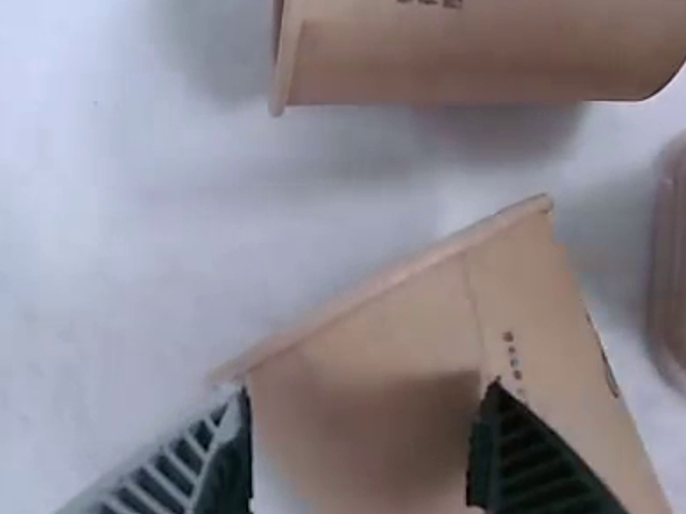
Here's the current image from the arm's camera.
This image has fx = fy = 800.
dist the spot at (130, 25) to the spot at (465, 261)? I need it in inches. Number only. 4.7
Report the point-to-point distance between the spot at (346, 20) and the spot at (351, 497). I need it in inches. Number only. 3.5
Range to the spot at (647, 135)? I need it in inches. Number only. 8.3
